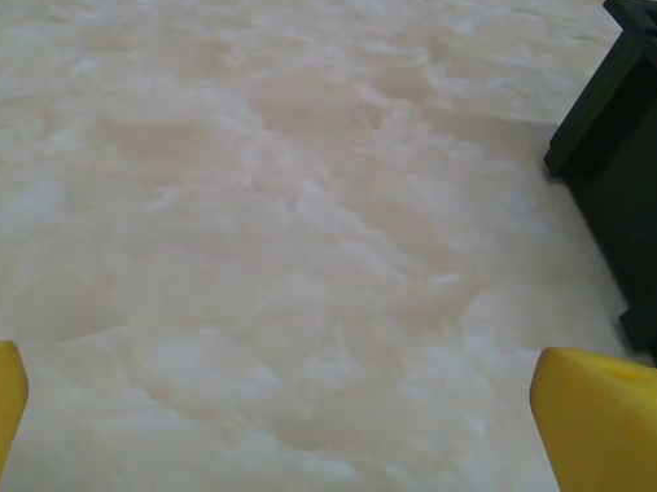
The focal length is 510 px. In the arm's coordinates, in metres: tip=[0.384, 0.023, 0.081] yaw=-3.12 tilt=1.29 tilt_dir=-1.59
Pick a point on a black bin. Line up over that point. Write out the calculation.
Black bin: pixel (623, 148)
Spot straight below the gripper: (241, 489)
Error right in the picture ≈ 0.148 m
Error up in the picture ≈ 0.120 m
Picture right, in the arm's axes = (cos(yaw), sin(yaw)) = (cos(-3.12), sin(-3.12)) = (-1.000, -0.022)
Picture up, in the arm's axes = (-sin(yaw), cos(yaw)) = (0.022, -1.000)
Move = error right · picture right + error up · picture up = 0.148 · (-1.000, -0.022) + 0.120 · (0.022, -1.000) = (-0.145, -0.123) m
New position = tip + move = (0.384, 0.023) + (-0.145, -0.123) = (0.239, -0.100) m
Length of the move = √((-0.145)² + (-0.123)²) = 0.190 m
Lined up to begin with (within 0.02 m)? 0.190 ≥ 0.02, so no
